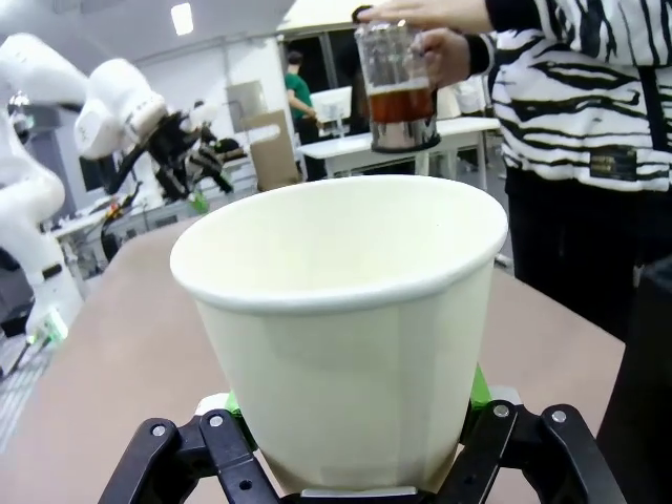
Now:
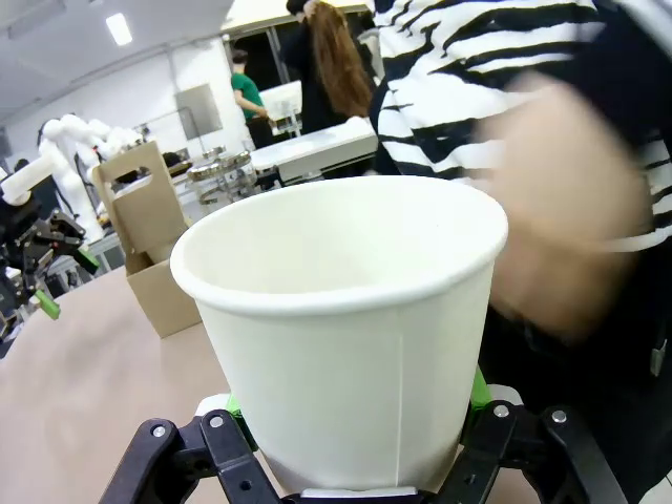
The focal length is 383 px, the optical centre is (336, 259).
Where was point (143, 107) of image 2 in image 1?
[194, 96]
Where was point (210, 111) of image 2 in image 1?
[259, 107]
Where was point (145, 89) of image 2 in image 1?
[198, 79]
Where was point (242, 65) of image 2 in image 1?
[296, 66]
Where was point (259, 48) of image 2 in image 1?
[312, 52]
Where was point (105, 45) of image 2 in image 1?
[164, 32]
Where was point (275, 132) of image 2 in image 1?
[321, 134]
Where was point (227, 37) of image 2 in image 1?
[281, 37]
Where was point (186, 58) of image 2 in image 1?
[240, 53]
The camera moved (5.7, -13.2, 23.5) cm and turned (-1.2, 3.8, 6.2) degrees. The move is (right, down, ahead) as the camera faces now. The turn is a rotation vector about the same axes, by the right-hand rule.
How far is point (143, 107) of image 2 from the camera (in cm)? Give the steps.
Same point in image 1: (194, 96)
Lens distortion: too large to triangulate
Depth by eye ~ 530.6 cm
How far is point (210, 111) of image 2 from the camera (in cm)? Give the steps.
Same point in image 1: (259, 107)
Lens distortion: too large to triangulate
Depth by eye ~ 575.7 cm
